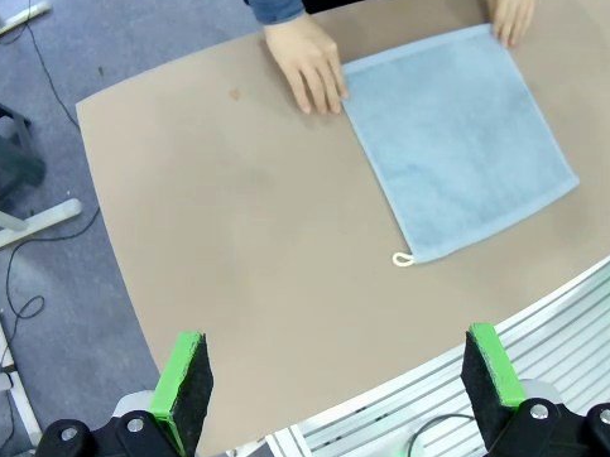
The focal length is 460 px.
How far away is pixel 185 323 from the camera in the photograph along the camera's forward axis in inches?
25.11

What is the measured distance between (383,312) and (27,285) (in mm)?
1414

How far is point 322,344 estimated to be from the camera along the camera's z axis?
0.642m

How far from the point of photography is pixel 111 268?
1.514 metres

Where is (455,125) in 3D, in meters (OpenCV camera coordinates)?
(0.247, -0.170, 0.717)

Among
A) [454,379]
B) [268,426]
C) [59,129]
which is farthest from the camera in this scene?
[59,129]

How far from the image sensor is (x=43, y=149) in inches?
62.71

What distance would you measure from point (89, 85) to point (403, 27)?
4.602 ft

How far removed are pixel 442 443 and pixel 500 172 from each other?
496 mm

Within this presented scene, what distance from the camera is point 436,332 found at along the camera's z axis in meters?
0.652

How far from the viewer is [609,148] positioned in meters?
0.730

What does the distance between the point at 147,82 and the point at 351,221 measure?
40.6 cm

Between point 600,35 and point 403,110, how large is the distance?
532mm

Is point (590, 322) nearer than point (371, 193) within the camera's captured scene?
No

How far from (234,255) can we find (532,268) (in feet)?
1.545

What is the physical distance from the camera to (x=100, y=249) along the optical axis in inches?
60.02

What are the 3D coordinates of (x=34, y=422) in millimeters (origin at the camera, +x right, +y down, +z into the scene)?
(-980, 698, 1345)

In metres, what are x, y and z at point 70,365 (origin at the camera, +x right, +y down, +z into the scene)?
(-0.840, 0.489, 1.438)

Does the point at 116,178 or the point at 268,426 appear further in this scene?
the point at 116,178

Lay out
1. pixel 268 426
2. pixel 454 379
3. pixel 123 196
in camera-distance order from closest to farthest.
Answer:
1. pixel 268 426
2. pixel 123 196
3. pixel 454 379

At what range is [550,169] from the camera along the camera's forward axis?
28.06 inches

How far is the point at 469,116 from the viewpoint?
72.2 centimetres

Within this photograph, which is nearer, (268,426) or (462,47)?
(268,426)
